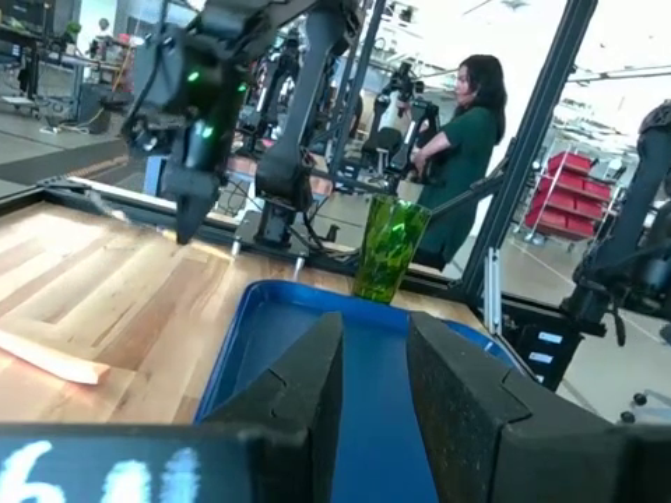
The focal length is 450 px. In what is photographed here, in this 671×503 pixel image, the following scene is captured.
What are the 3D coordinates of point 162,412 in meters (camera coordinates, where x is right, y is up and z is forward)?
(-0.136, -0.128, 0.356)

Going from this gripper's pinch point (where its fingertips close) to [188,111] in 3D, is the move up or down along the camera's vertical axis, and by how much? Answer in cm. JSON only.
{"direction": "up", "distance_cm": 16.1}

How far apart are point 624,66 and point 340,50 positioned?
4899mm

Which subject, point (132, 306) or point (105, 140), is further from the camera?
point (105, 140)

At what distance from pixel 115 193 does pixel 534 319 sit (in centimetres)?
80.3

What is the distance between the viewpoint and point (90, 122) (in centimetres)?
500.1

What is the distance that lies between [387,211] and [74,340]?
1.417ft

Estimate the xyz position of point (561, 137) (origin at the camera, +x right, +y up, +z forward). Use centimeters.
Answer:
(236.0, 119.1, 469.8)

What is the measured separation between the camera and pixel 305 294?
623mm

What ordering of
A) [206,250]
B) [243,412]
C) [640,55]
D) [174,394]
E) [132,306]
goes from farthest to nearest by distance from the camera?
[640,55], [206,250], [132,306], [174,394], [243,412]

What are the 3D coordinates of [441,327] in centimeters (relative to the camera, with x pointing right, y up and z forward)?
(2.3, -1.6, 9.6)

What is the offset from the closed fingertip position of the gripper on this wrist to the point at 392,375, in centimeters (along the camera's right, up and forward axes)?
(5.3, -11.9, 39.9)

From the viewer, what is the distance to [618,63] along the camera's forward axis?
440.9cm

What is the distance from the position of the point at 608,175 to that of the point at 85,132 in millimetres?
5700

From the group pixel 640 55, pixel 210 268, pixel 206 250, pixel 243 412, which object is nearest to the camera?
pixel 243 412

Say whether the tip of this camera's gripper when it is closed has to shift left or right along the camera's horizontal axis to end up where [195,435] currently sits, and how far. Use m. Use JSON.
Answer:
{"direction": "left", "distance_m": 0.022}

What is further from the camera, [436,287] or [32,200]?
[436,287]

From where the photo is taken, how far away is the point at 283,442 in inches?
1.57

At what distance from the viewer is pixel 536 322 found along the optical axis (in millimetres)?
847

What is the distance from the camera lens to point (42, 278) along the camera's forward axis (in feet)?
1.627

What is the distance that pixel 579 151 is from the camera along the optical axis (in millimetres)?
4665

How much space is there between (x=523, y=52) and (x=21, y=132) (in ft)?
16.792

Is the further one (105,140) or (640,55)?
(105,140)

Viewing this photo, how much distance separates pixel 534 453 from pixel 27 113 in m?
6.231

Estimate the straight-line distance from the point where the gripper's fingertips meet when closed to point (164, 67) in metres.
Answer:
0.411

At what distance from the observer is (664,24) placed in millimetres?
4136

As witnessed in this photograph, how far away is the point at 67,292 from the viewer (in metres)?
0.483
